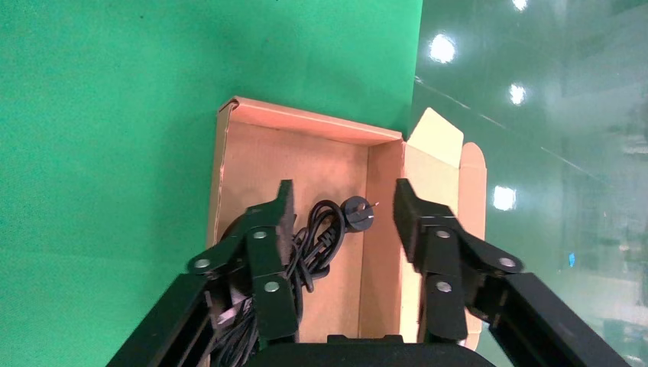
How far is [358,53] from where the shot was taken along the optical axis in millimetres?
360

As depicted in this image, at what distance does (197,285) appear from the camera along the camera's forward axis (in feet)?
0.31

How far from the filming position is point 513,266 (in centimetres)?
10.4

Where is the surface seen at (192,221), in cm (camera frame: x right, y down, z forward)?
(-10.7, 2.7, 26.6)

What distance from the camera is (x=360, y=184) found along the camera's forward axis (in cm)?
35.7

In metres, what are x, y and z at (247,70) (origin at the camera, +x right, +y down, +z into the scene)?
(-0.070, -0.103, 0.294)

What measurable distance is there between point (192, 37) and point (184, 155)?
0.10m

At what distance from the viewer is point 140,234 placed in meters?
0.25

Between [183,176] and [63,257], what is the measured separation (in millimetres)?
94

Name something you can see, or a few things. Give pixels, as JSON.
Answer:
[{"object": "black power cord", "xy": [321, 234]}]

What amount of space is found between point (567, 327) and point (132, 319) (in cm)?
26.5

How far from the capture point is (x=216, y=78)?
0.919ft

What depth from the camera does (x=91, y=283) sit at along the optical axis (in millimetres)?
230

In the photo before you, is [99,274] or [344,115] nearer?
[99,274]

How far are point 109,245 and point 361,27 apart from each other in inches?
12.44

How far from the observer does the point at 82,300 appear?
228 millimetres

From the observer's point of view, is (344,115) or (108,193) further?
(344,115)
